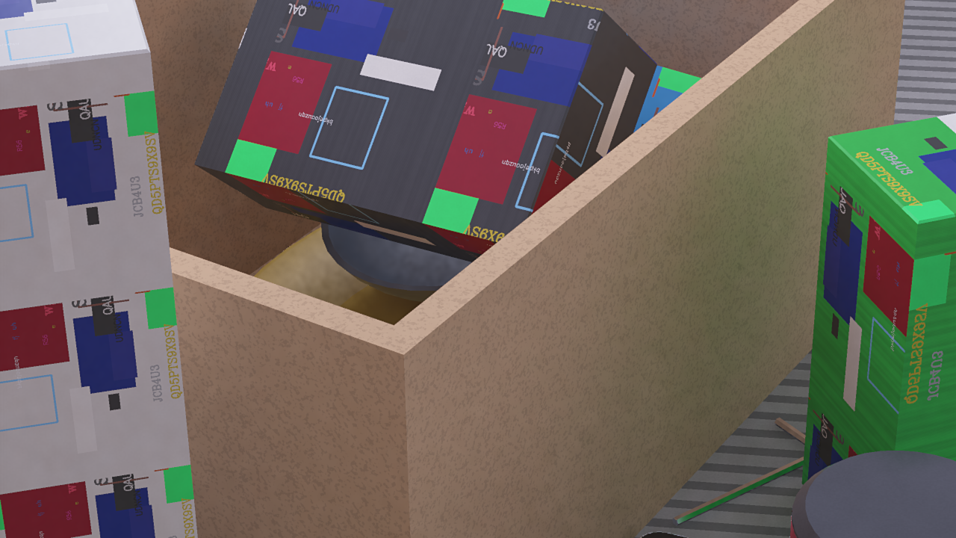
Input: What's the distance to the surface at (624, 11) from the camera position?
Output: 104.7 centimetres
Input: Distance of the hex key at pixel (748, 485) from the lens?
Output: 90.9 centimetres
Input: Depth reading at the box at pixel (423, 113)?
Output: 87.5 centimetres
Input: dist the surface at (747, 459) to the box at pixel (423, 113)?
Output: 19.9 centimetres
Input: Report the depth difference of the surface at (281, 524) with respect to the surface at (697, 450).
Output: -15.6 centimetres
